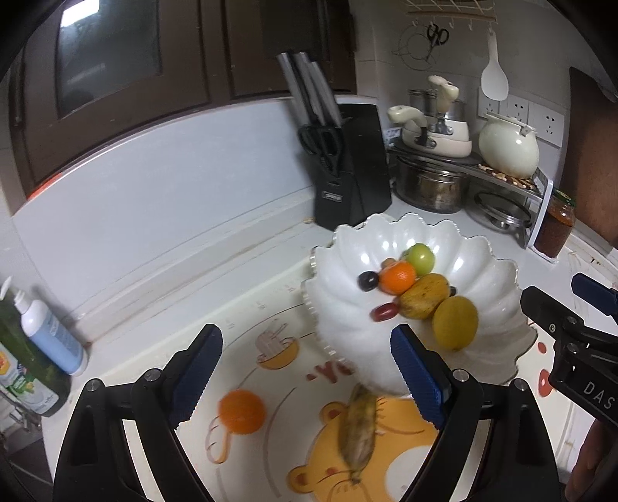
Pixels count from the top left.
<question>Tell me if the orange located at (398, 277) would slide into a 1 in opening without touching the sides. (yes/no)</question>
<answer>no</answer>
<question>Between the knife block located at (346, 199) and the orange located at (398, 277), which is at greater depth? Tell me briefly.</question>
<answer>Probably the knife block.</answer>
